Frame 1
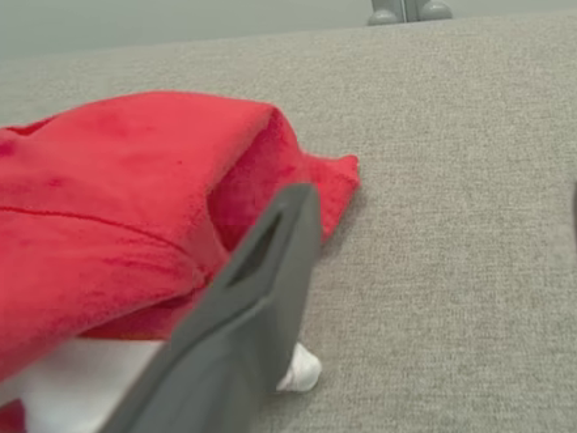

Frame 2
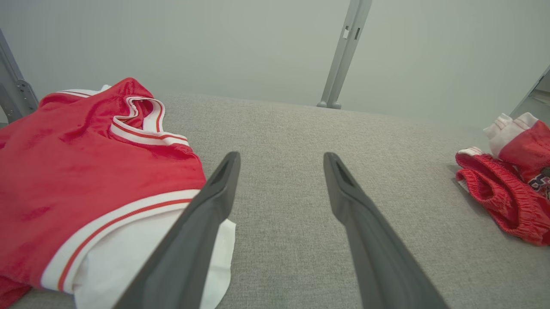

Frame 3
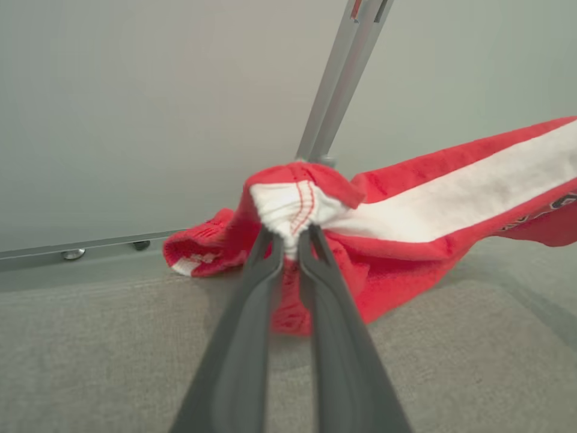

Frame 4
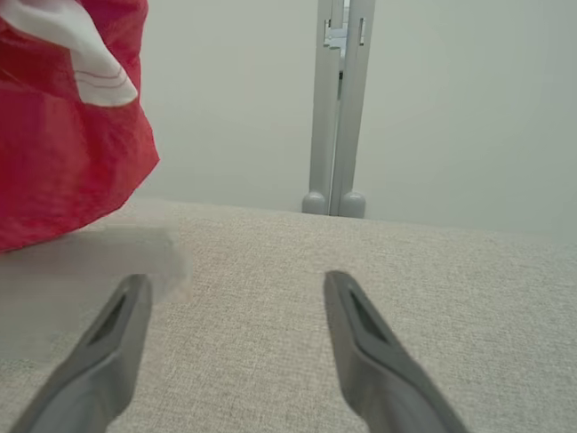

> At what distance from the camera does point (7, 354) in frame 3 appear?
Approximately 4.8 in
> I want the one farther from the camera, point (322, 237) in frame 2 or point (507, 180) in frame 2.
Point (507, 180) in frame 2
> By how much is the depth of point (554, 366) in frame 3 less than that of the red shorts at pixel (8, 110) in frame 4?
2.6 in
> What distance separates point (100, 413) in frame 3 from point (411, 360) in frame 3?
Approximately 5.7 in
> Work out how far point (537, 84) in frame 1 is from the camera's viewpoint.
Approximately 12.1 in
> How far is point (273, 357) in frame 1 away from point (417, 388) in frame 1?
Approximately 4.7 in
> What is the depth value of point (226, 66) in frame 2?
Approximately 24.6 in
